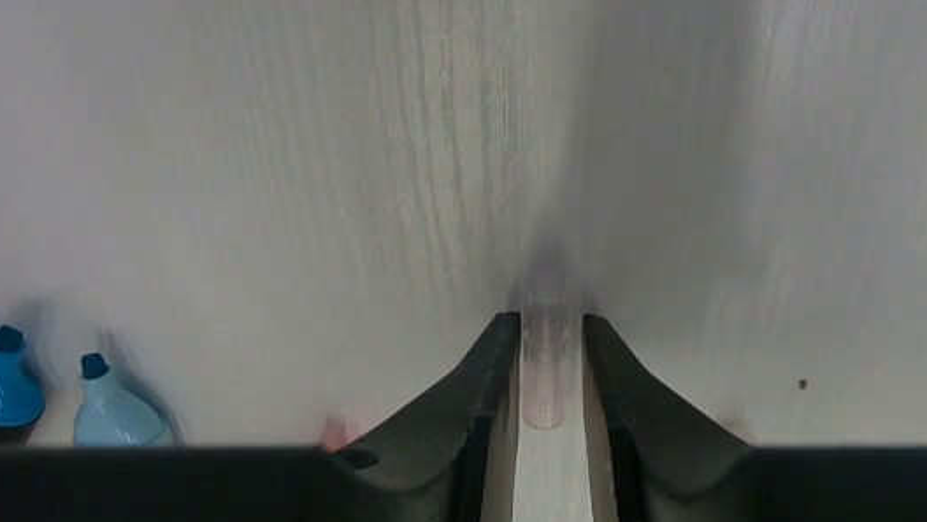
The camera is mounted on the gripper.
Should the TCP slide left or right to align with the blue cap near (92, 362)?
Left.
